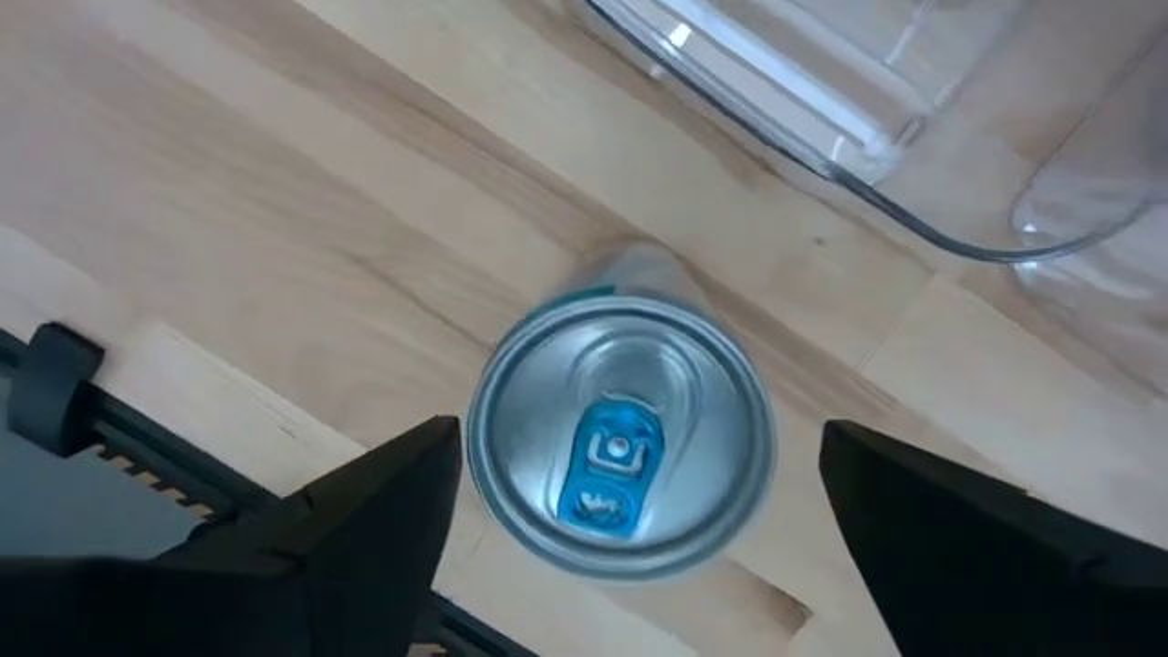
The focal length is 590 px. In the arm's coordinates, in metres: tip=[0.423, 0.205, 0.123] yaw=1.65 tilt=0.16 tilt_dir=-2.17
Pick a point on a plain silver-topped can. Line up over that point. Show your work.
Plain silver-topped can: at (623, 448)
Spot straight below the gripper: (644, 432)
Offset right in the picture ≈ -0.003 m
Offset up in the picture ≈ 0.001 m
Picture right, in the arm's axes = (cos(yaw), sin(yaw)) = (cos(1.65), sin(1.65)) = (-0.079, 0.997)
Picture up, in the arm's axes = (-sin(yaw), cos(yaw)) = (-0.997, -0.079)
Move = offset right × picture right + offset up × picture up = -0.003 × (-0.079, 0.997) + 0.001 × (-0.997, -0.079) = (-0.001, -0.003) m
Target = tip + move = (0.423, 0.205) + (-0.001, -0.003) = (0.422, 0.202) m
Distance to move = √((-0.001)² + (-0.003)²) = 0.003 m
Lined up already (within 0.02 m)? 0.003 < 0.02, so yes
